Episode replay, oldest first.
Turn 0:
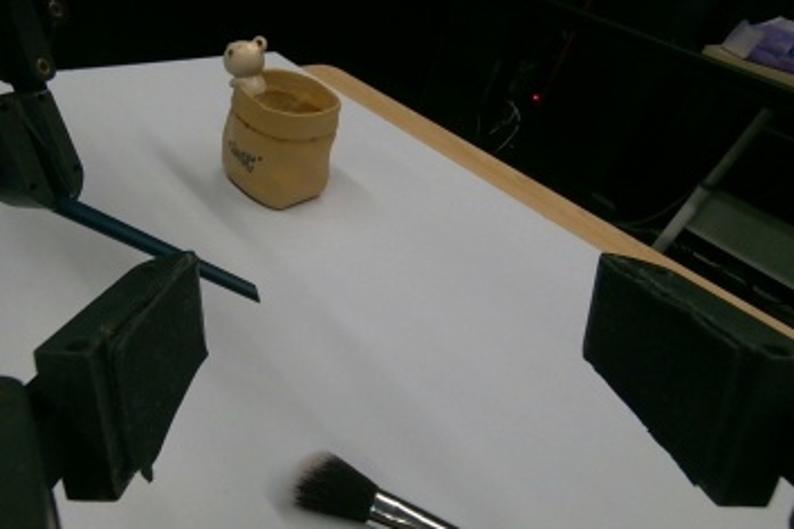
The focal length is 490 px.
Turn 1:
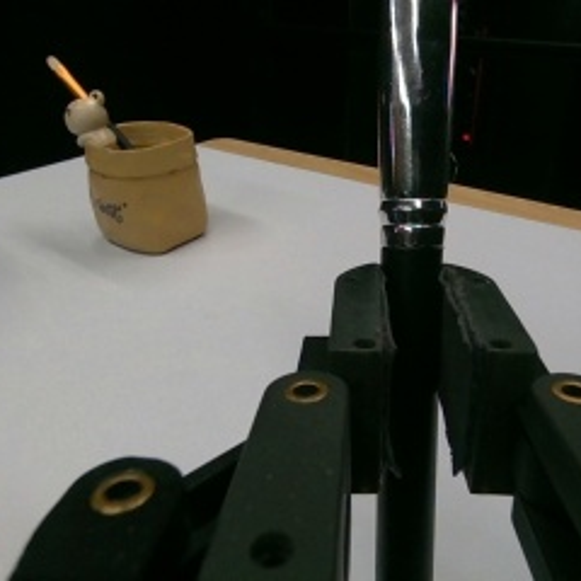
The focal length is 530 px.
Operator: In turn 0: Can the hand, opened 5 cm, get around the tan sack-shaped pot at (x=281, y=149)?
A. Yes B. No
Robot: B
